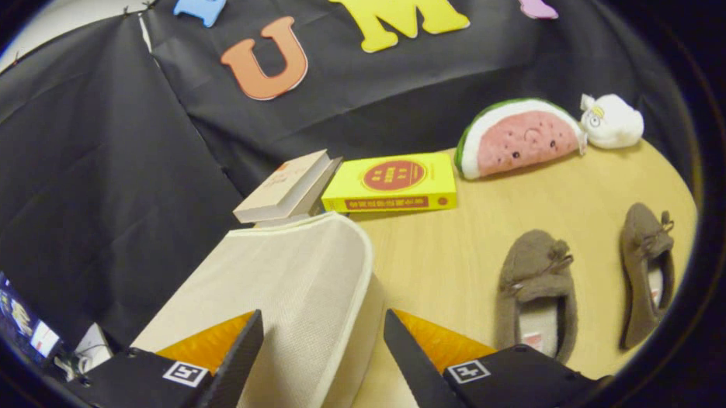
How far does the pale book at (285,189) lie from the point of view of this shot in m? Format: JSON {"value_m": 0.528}
Locate a yellow book with one point. Format: JSON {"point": [390, 184]}
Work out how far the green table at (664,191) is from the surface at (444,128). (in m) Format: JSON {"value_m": null}
Say the depth of the surface at (369,137). (in m) Format: JSON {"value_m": 0.772}
Is a watermelon plush visible? Format: JSON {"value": true}
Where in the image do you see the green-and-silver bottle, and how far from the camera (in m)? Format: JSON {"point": null, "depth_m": null}
At which pixel can you see the table, and how far away, in m? Format: JSON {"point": [448, 259], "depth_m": 0.357}
